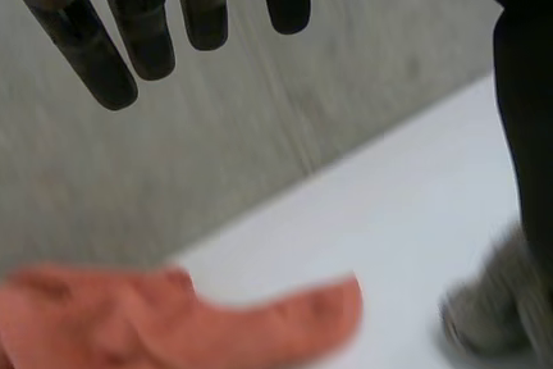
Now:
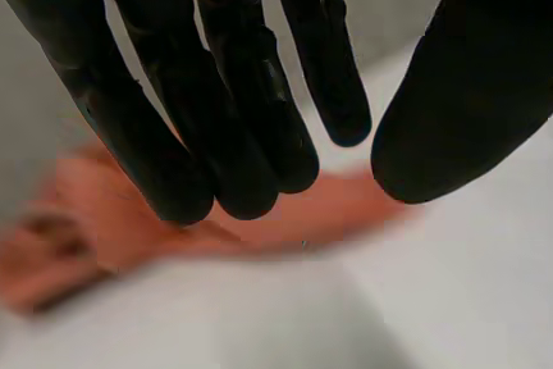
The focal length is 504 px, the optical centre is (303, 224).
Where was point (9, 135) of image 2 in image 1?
out of view
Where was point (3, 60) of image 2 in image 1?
out of view
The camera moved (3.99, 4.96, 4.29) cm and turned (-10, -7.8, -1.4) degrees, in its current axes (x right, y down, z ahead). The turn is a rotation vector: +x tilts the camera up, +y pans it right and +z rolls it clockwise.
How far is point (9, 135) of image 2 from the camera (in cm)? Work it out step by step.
In image 1: out of view, so can't triangulate
Depth by eye ≈ 57.5 cm
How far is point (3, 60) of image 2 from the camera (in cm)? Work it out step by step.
In image 1: out of view, so can't triangulate
Depth by eye ≈ 54.1 cm
